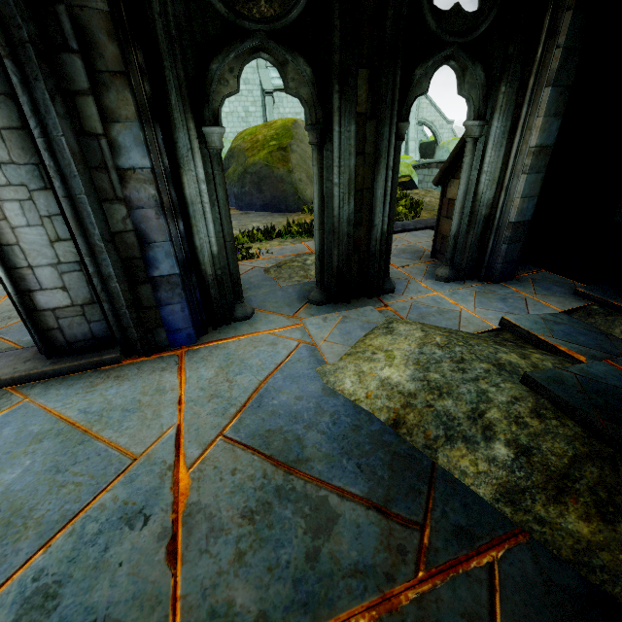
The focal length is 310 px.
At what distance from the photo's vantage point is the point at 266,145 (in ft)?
43.1

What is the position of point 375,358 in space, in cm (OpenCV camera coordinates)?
(65, 48, 314)

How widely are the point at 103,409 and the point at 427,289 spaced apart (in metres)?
4.37

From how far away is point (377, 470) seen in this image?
2.21m

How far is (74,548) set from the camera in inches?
72.7

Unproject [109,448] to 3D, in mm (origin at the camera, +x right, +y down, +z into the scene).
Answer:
(-1588, 1083, 2449)

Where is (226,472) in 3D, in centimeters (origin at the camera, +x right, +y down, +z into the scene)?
(-61, 117, 224)

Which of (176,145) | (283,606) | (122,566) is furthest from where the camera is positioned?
(176,145)

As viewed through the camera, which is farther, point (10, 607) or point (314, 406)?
point (314, 406)

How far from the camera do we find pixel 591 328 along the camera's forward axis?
3.69 meters

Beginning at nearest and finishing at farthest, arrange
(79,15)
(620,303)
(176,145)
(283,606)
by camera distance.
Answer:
1. (283,606)
2. (79,15)
3. (176,145)
4. (620,303)

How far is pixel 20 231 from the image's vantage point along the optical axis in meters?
2.73

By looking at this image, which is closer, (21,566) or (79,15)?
(21,566)

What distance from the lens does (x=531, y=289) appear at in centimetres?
469

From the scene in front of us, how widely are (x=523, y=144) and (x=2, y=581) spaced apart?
622 centimetres

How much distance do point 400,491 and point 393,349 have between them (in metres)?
1.41

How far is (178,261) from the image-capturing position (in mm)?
3264

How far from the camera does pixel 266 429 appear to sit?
8.41 ft

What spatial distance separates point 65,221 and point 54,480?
2185mm

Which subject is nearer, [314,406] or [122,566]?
[122,566]

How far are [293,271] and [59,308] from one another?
3.30 metres

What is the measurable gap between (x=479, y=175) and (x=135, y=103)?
13.8 feet

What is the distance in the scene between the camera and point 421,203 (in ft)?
31.6
